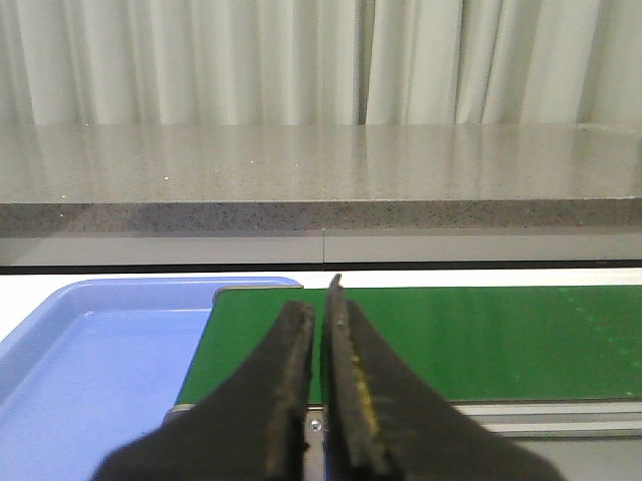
How far off is the blue tray seen at column 90, row 341 from whoever took this picture in inches?
18.9
What is the distance between the camera and the belt seen at column 480, row 341 in inches?
14.1
depth of the spot at column 577, row 74
(in inches)
43.0
Which is closest to the camera between the spot at column 443, row 125 and the spot at column 219, row 307?
spot at column 219, row 307
Does the spot at column 561, row 337 appear deeper in the image than the spot at column 551, row 97?
nope
